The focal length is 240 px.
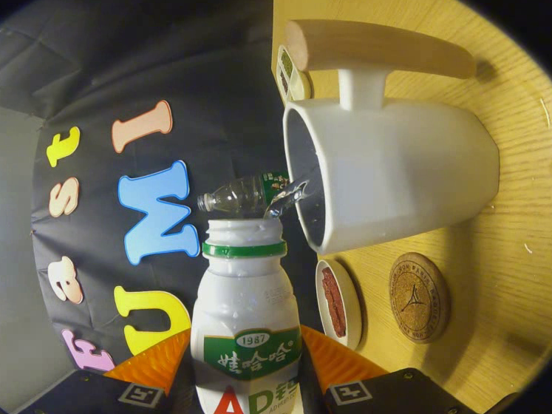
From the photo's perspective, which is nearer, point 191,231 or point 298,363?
point 298,363

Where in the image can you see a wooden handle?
[380,49]

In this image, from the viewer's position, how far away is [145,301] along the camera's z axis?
0.709 metres

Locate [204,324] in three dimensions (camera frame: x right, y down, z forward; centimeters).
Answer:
(-3.1, 6.0, 9.3)

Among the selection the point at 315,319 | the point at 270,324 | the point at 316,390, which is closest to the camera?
the point at 316,390

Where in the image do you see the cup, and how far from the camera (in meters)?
(399,177), 0.092 meters

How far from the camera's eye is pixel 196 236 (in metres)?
0.750

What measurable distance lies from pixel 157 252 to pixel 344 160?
2.638 feet

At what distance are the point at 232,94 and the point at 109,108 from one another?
55.2 centimetres

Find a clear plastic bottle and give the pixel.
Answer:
[243, 194]

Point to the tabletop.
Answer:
(525, 199)

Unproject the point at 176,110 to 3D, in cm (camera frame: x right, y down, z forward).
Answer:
(-36.0, -43.2, 80.1)

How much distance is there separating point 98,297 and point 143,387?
980 millimetres

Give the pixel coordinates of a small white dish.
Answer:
[338,304]

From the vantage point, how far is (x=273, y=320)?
3.73 inches

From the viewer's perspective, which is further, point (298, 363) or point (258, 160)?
point (258, 160)

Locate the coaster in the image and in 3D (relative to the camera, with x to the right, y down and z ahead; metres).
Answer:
(419, 298), at (0.140, 0.093, 0.186)

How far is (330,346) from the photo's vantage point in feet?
0.341

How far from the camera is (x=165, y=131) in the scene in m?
0.792

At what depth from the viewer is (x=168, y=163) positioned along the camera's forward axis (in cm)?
78.1

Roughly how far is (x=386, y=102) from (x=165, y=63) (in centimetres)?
105.3

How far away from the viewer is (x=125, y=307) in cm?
70.3

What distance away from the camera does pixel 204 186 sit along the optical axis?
2.528ft
